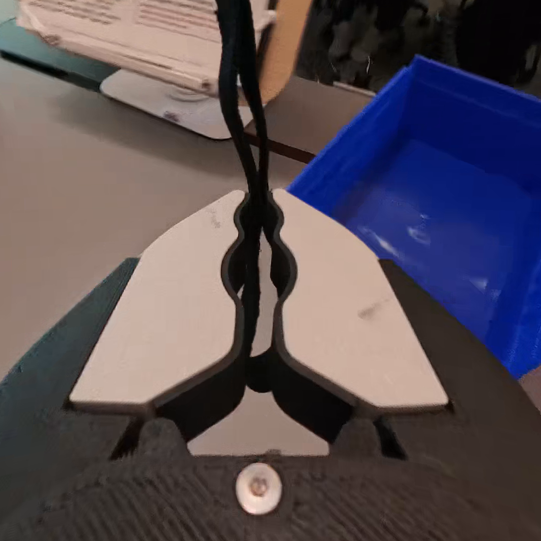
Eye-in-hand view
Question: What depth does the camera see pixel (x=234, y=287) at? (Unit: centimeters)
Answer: 10.1

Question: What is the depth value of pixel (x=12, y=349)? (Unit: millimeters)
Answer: 329

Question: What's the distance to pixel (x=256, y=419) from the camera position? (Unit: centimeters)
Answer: 31.8

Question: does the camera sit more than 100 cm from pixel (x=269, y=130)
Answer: no

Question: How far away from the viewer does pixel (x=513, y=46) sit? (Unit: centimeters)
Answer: 159.1

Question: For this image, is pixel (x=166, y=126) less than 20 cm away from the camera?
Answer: no

